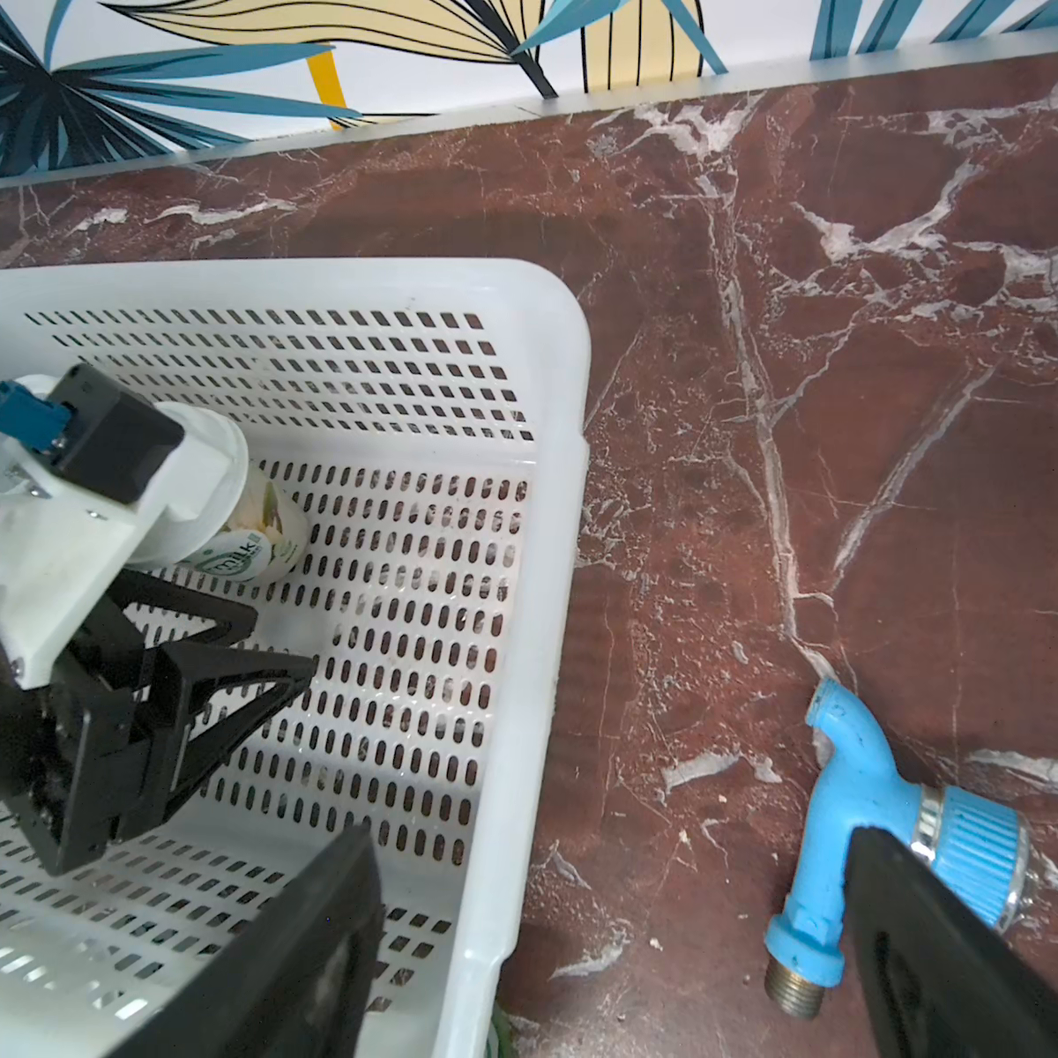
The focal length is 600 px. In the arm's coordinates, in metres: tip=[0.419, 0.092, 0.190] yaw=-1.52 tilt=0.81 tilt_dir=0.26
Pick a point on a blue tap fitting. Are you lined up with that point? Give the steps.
Blue tap fitting: pixel (966, 835)
Where the gripper would land, going straight down: (696, 780)
Offset right in the image ≈ 0.093 m
Offset up in the image ≈ -0.012 m
Image right, in the arm's axes = (cos(yaw), sin(yaw)) = (cos(-1.52), sin(-1.52)) = (0.051, -0.999)
Image up, in the arm's axes = (-sin(yaw), cos(yaw)) = (0.999, 0.051)
Move = offset right × image right + offset up × image up = 0.093 × (0.051, -0.999) + (-0.012) × (0.999, 0.051) = (-0.007, -0.094) m
New position = tip + move = (0.419, 0.092) + (-0.007, -0.094) = (0.412, -0.002) m
Distance to move = √((-0.007)² + (-0.094)²) = 0.094 m
Lined up (within 0.02 m)? 0.094 ≥ 0.02, so no
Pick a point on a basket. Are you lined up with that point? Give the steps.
Basket: pixel (396, 380)
Where the gripper would land, going straight down: (696, 780)
Offset right in the image ≈ -0.130 m
Offset up in the image ≈ 0.164 m
Image right, in the arm's axes = (cos(yaw), sin(yaw)) = (cos(-1.52), sin(-1.52)) = (0.051, -0.999)
Image up, in the arm's axes = (-sin(yaw), cos(yaw)) = (0.999, 0.051)
Move = offset right × image right + offset up × image up = -0.130 × (0.051, -0.999) + 0.164 × (0.999, 0.051) = (0.157, 0.138) m
New position = tip + move = (0.419, 0.092) + (0.157, 0.138) = (0.576, 0.230) m
Distance to move = √(0.157² + 0.138²) = 0.209 m
Lined up (within 0.02 m)? 0.209 ≥ 0.02, so no
